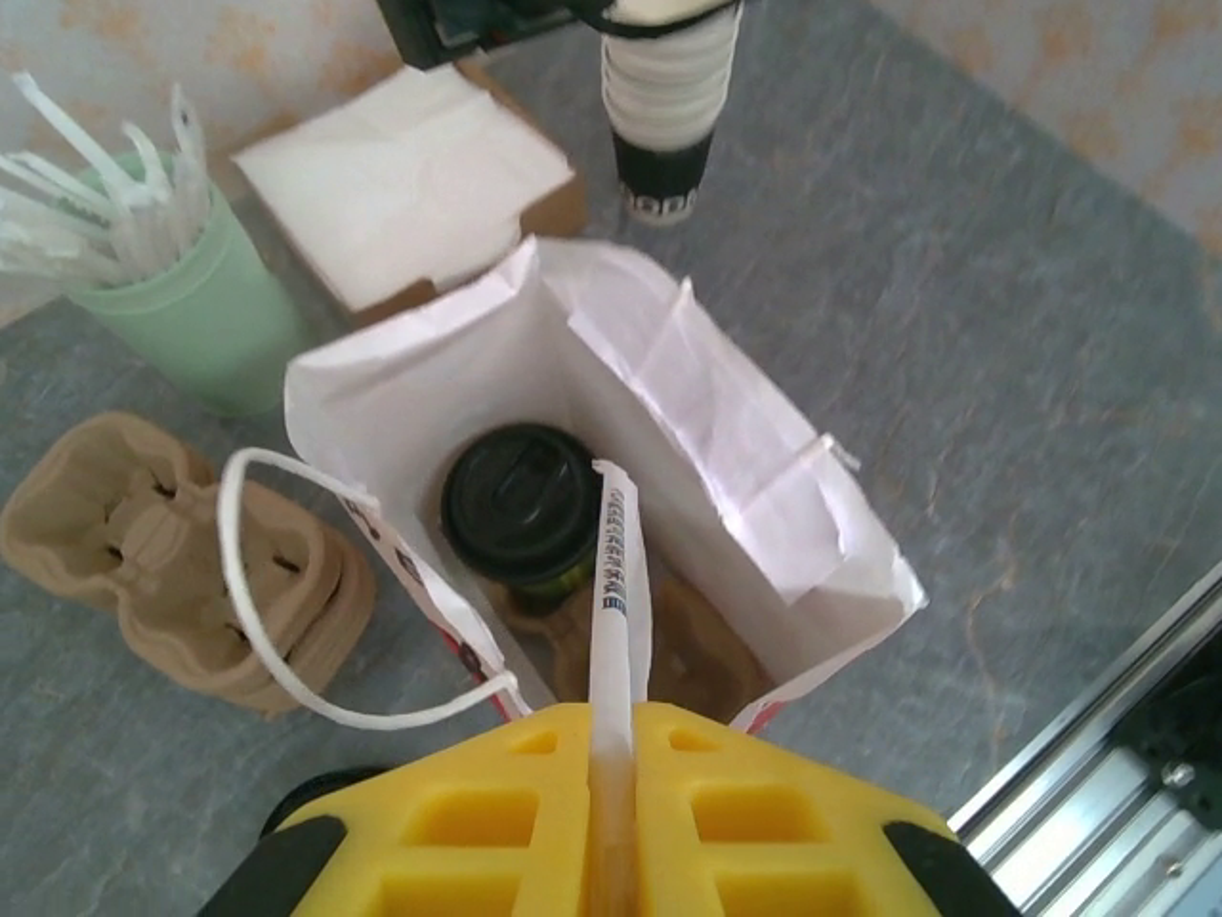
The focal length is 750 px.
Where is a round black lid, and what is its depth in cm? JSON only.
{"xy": [516, 493], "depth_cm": 38.9}
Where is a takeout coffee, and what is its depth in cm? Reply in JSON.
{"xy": [550, 579], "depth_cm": 38.3}
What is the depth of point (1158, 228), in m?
0.60
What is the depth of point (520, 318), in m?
0.33
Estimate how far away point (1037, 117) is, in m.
0.70
